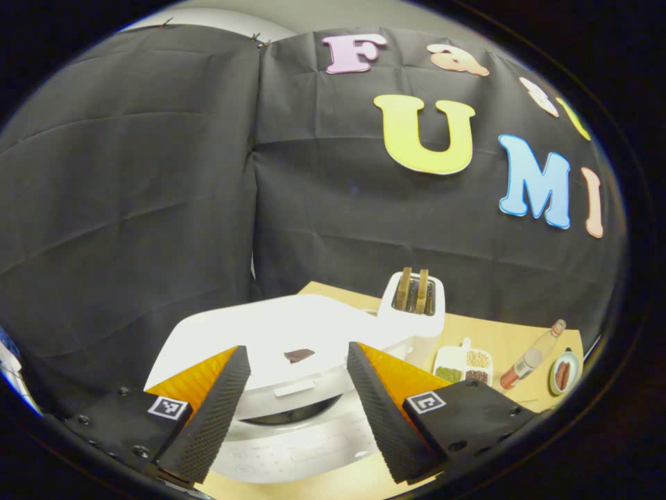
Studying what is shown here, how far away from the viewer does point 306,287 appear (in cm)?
81.8

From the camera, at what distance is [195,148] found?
1.988ft

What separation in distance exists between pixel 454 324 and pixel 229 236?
2.984ft

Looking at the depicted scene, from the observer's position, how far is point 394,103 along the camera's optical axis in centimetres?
57.7

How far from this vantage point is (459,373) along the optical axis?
388 mm

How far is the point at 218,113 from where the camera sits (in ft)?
2.047

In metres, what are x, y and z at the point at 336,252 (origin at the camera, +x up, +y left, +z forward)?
(-0.010, -0.015, 0.820)

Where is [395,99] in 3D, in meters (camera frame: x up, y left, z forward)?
(0.572, -0.241, 0.570)

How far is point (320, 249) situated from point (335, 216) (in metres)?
0.157

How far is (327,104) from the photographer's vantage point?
2.182 ft

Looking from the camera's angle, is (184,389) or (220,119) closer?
(184,389)

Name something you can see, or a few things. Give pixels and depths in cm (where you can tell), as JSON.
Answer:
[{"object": "rice cooker", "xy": [294, 444]}, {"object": "boxy white toaster", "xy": [415, 316], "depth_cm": 39.8}]

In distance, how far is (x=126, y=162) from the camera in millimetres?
398

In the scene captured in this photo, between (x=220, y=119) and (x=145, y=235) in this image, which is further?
(x=220, y=119)

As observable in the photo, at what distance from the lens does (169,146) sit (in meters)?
0.516

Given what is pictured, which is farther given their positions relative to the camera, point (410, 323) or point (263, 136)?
point (263, 136)

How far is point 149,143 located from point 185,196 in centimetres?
26.6

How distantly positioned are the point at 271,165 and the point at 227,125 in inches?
10.79
